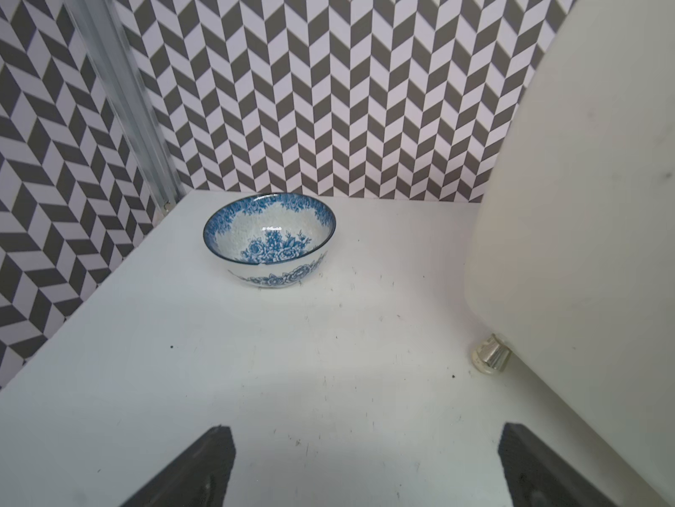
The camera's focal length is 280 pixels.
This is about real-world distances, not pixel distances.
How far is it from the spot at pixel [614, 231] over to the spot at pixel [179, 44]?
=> About 46.6 centimeters.
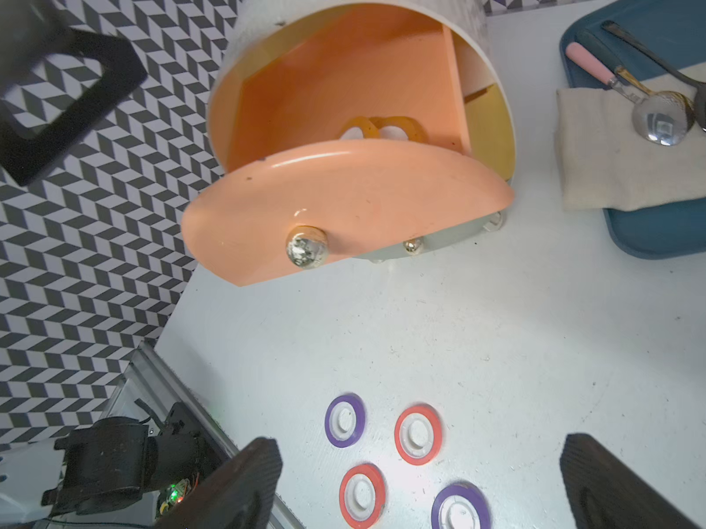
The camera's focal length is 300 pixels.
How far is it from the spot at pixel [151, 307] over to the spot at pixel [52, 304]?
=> About 13.5 centimeters.
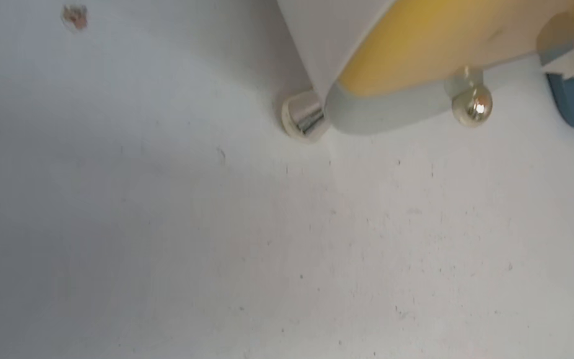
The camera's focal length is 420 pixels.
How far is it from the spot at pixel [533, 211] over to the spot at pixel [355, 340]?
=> About 21.4 centimeters.
